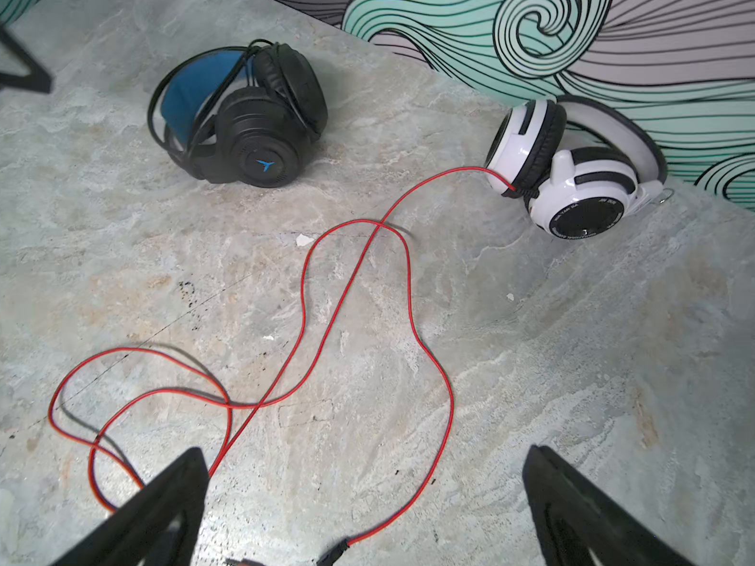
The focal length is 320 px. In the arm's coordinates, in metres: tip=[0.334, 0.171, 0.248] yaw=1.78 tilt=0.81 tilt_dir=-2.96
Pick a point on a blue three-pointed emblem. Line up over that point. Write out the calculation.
Blue three-pointed emblem: pixel (264, 163)
Spot straight below the gripper: (355, 422)
Gap right in the picture ≈ -0.101 m
Gap up in the picture ≈ 0.247 m
Picture right, in the arm's axes = (cos(yaw), sin(yaw)) = (cos(1.78), sin(1.78)) = (-0.208, 0.978)
Picture up, in the arm's axes = (-sin(yaw), cos(yaw)) = (-0.978, -0.208)
Move = gap right × picture right + gap up × picture up = -0.101 × (-0.208, 0.978) + 0.247 × (-0.978, -0.208) = (-0.221, -0.150) m
New position = tip + move = (0.334, 0.171) + (-0.221, -0.150) = (0.113, 0.021) m
Length of the move = √((-0.221)² + (-0.150)²) = 0.267 m
Lined up to begin with (within 0.02 m)? 0.267 ≥ 0.02, so no
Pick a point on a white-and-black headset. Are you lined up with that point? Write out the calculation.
White-and-black headset: pixel (566, 171)
Spot straight below the gripper: (355, 422)
Gap right in the picture ≈ 0.201 m
Gap up in the picture ≈ 0.214 m
Picture right, in the arm's axes = (cos(yaw), sin(yaw)) = (cos(1.78), sin(1.78)) = (-0.208, 0.978)
Picture up, in the arm's axes = (-sin(yaw), cos(yaw)) = (-0.978, -0.208)
Move = gap right × picture right + gap up × picture up = 0.201 × (-0.208, 0.978) + 0.214 × (-0.978, -0.208) = (-0.251, 0.152) m
New position = tip + move = (0.334, 0.171) + (-0.251, 0.152) = (0.083, 0.323) m
Length of the move = √((-0.251)² + 0.152²) = 0.293 m
Lined up (within 0.02 m)? 0.293 ≥ 0.02, so no
